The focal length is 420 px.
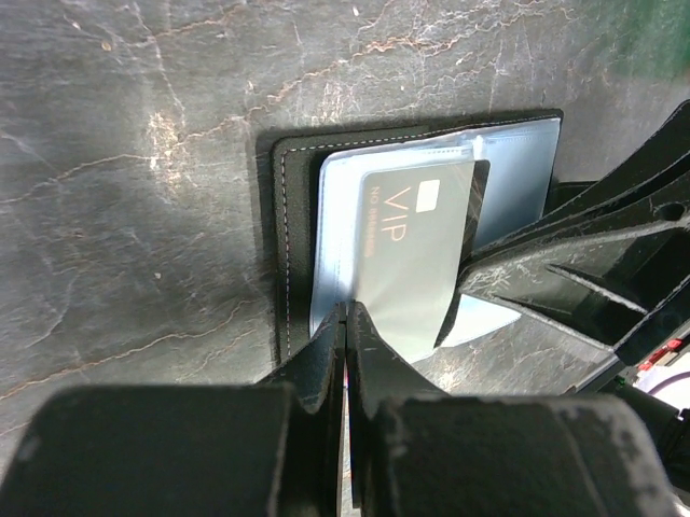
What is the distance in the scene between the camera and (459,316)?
19.1 cm

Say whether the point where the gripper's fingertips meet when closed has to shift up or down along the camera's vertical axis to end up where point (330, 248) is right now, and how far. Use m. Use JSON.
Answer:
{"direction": "up", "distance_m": 0.023}

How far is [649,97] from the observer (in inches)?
10.71

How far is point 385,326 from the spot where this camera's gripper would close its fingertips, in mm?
24

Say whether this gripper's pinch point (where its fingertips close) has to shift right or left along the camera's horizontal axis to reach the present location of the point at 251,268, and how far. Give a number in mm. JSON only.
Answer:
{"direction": "left", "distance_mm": 28}

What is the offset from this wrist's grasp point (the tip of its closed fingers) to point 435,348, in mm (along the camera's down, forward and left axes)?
(21, 43, -40)

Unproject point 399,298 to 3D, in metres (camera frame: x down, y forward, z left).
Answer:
(0.015, 0.163, -0.018)

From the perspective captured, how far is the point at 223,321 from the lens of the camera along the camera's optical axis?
12.9cm

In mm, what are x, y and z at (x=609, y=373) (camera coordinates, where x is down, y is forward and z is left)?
(122, 451, -278)

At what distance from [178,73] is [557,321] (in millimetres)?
169

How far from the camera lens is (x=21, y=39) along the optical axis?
0.260 feet

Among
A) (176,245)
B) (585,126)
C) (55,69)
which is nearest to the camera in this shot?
(55,69)

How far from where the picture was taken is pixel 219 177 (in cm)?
11.2

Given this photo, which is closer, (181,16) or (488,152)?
(181,16)

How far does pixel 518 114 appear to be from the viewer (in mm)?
187

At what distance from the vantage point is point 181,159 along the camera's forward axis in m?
0.105

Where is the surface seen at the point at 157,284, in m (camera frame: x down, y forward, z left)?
(0.007, 0.112, 0.052)

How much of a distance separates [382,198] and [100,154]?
0.260 feet

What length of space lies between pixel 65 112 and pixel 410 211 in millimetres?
101

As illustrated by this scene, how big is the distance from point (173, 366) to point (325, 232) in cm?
6.0

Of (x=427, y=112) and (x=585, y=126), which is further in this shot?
(x=585, y=126)

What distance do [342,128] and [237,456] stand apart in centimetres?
11.5

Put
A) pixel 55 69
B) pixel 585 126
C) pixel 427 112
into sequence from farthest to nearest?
pixel 585 126 > pixel 427 112 > pixel 55 69

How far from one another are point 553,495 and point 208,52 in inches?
4.27

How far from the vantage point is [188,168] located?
0.107m

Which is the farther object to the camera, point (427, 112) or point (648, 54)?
point (648, 54)

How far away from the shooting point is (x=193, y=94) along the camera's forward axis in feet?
0.332
